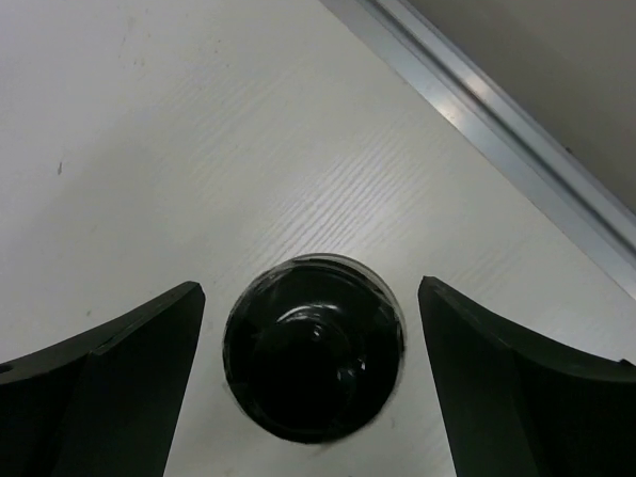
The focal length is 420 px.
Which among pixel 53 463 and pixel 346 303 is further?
pixel 346 303

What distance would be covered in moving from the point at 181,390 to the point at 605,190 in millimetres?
244

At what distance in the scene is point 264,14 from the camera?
0.257 metres

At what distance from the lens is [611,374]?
0.205 feet

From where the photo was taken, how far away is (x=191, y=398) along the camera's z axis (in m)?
0.237

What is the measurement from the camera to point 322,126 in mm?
246

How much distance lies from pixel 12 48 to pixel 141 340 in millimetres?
270

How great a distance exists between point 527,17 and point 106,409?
0.800 ft

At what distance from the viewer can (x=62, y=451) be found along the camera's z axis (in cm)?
7.0

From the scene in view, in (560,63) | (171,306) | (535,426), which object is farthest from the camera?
(560,63)

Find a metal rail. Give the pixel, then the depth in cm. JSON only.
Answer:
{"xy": [493, 114], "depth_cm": 24.3}

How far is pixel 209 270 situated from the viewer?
24.3cm

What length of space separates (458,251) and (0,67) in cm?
30.5

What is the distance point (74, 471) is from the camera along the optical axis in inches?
2.91

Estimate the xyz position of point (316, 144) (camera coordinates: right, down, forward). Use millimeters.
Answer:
(-1, -55, 246)

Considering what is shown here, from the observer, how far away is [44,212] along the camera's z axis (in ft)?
0.833

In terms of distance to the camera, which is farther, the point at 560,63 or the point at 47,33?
the point at 47,33

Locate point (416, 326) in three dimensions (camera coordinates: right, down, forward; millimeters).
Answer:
(54, 48, 231)
